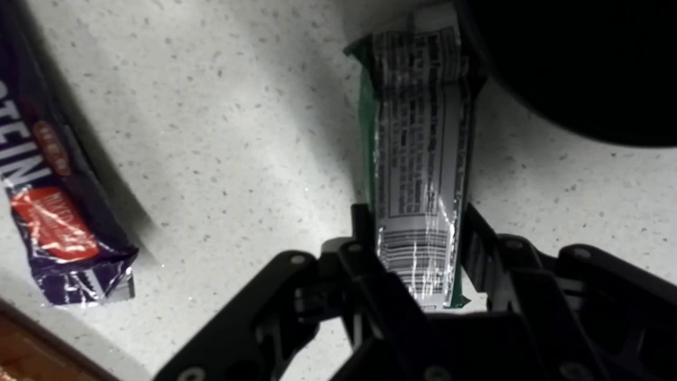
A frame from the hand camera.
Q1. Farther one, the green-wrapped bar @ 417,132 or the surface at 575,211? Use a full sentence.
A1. Between the green-wrapped bar @ 417,132 and the surface at 575,211, the object deeper in the scene is the surface at 575,211.

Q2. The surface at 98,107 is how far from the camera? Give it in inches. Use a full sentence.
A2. The estimated depth of the surface at 98,107 from the camera is 6.3 in.

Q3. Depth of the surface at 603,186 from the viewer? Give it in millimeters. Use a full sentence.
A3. Seen from the camera, the surface at 603,186 lies at a depth of 174 mm.

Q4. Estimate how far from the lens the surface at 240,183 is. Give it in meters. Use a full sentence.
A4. The z-distance from the camera to the surface at 240,183 is 0.176 m.

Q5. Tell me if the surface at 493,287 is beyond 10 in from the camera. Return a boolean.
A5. False

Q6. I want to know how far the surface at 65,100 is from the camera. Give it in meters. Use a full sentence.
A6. The z-distance from the camera to the surface at 65,100 is 0.160 m.

